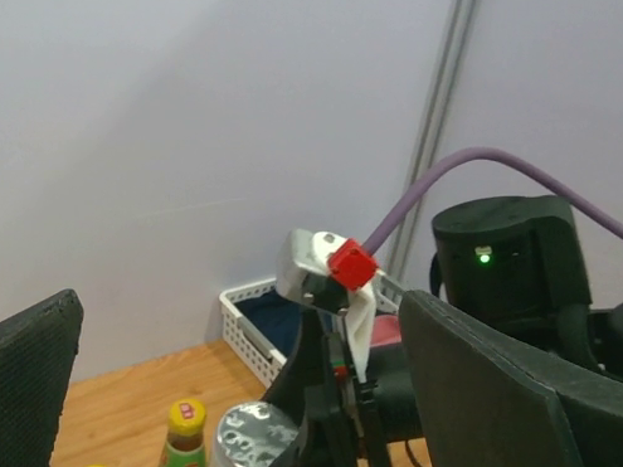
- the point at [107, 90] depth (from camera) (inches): 22.3
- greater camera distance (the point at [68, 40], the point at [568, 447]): point at [68, 40]
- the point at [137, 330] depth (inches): 29.1
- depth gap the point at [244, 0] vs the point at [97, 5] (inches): 3.9
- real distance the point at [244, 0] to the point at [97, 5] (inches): 6.9
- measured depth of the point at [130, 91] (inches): 23.0
